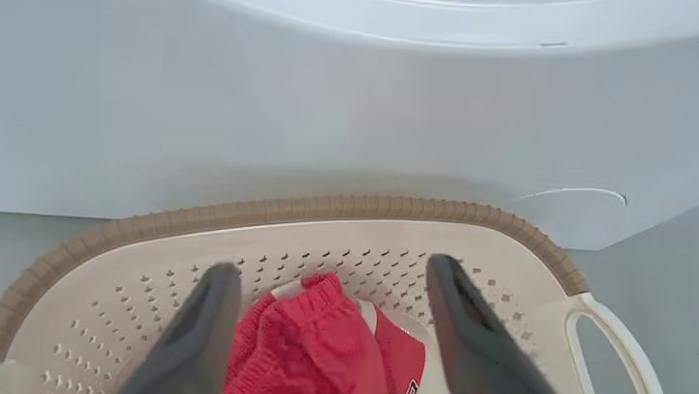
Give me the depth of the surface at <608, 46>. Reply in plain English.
Seen from the camera, the surface at <608, 46> lies at a depth of 17.9 centimeters.
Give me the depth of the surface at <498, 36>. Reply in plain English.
Seen from the camera, the surface at <498, 36> lies at a depth of 17.4 centimeters.
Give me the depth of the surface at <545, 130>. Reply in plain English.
Seen from the camera, the surface at <545, 130> lies at a depth of 23.4 centimeters.
